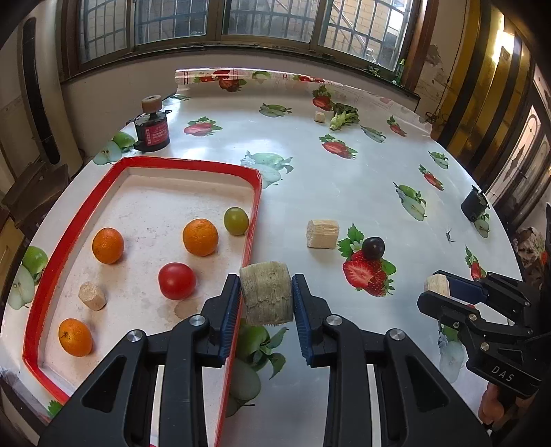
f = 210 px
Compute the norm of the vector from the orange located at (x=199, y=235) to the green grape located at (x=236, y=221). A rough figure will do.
4 cm
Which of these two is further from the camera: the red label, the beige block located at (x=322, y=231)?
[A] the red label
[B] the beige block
[A]
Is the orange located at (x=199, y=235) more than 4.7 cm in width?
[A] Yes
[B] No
[B]
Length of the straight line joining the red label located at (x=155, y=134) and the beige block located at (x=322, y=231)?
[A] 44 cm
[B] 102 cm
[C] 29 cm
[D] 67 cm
[C]
